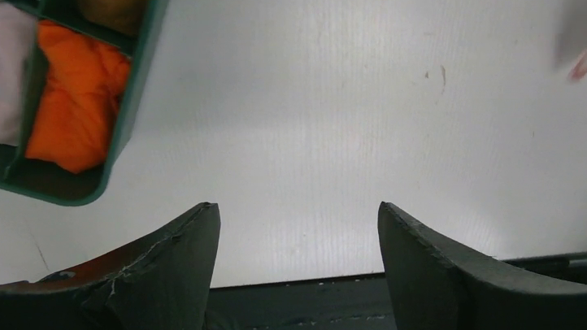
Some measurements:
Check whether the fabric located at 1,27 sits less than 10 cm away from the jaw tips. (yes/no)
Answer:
no
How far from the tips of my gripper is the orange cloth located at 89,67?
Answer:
around 168 mm
